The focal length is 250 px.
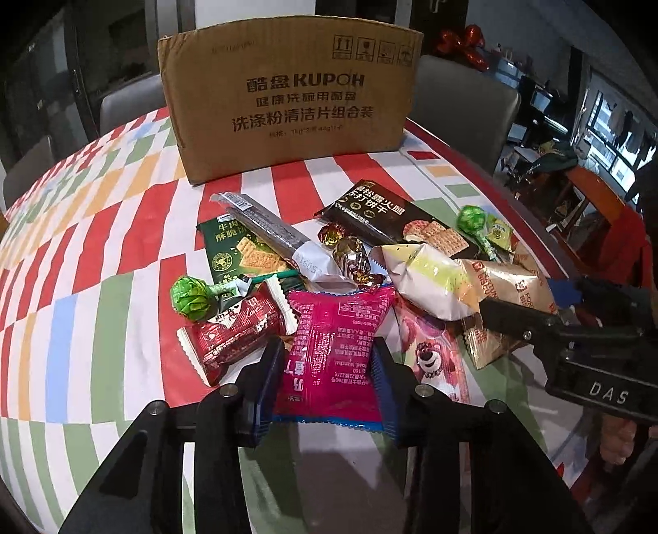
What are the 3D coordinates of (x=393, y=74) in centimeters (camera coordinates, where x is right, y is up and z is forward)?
(6.4, 19.2, 17.2)

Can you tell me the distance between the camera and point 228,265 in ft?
0.482

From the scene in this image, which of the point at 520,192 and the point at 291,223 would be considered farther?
the point at 520,192

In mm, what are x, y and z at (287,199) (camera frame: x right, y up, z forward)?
(-31, 65, 199)

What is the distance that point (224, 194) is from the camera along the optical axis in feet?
0.492

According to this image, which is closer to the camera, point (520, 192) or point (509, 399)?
point (509, 399)

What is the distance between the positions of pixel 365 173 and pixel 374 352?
18.3 centimetres

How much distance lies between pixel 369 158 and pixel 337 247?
0.482ft

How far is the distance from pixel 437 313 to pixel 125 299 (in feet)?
0.663

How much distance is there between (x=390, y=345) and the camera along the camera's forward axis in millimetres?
132

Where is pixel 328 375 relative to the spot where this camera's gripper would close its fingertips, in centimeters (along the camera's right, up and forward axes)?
(0.1, -0.5, -3.1)

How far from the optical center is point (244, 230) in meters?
0.161

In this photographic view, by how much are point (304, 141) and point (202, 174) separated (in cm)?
10.1

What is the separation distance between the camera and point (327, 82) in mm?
168

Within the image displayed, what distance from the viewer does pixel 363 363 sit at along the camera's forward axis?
0.103 m

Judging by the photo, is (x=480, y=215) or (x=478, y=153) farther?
(x=478, y=153)

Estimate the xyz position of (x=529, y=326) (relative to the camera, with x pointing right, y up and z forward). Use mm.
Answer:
(99, -23, 93)

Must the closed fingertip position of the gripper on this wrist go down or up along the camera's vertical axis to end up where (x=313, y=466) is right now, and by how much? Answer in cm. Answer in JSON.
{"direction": "down", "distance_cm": 5.3}

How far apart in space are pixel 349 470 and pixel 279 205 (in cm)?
18.6

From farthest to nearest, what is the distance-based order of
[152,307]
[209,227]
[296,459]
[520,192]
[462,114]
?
[462,114] > [520,192] > [209,227] > [152,307] > [296,459]

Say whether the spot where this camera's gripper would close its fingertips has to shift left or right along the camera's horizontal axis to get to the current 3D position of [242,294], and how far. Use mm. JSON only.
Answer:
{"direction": "left", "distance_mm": 45}

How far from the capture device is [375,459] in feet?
0.321

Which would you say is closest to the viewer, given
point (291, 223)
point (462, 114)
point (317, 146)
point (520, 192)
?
point (291, 223)

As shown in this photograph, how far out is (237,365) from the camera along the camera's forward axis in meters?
0.122

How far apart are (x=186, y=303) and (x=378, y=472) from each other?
0.427 feet

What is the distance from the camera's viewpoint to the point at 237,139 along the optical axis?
188 mm

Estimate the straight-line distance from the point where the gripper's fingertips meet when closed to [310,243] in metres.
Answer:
0.056
